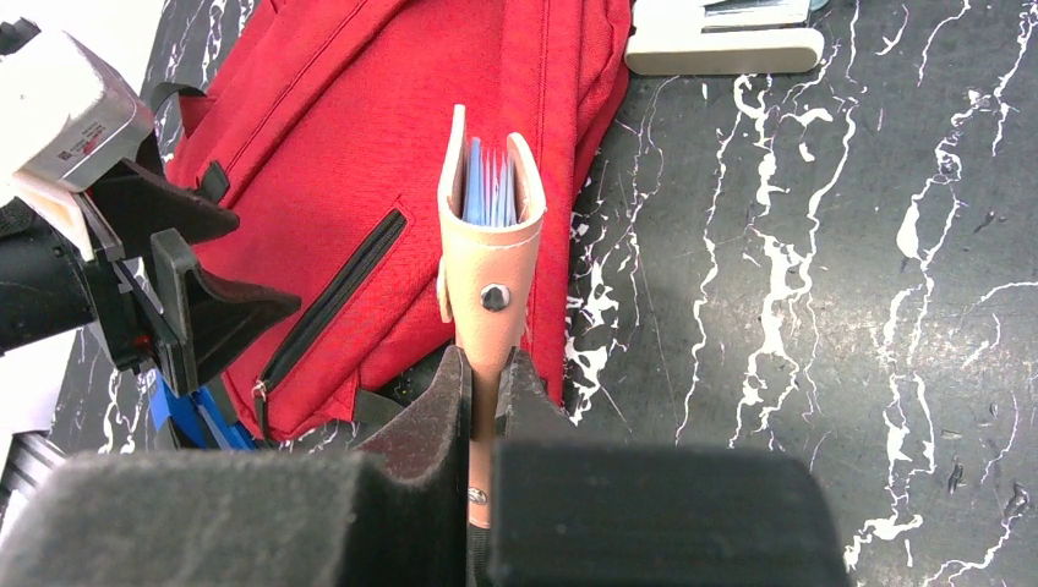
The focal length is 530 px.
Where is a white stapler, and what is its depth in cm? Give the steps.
Pixel: (700, 37)
Edge pixels: (631, 37), (823, 37)
Size in the image = 823 - 631 = 192 px
Physical size ≈ 10.0 cm
Depth = focal length · physical size / size in the image = 530 · 10.0 / 192 = 27.6 cm
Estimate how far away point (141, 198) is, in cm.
29.1
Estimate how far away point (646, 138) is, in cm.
32.4
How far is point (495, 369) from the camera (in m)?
0.124
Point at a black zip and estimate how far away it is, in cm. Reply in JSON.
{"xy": [380, 241], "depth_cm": 31.4}
